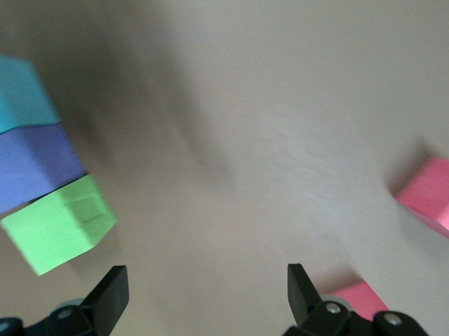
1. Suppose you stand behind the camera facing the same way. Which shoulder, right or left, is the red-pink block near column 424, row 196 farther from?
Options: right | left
left
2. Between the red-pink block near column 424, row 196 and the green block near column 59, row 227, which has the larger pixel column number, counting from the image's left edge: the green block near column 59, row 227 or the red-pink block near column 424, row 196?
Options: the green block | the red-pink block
the red-pink block
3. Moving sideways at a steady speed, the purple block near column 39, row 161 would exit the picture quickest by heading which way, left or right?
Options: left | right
left
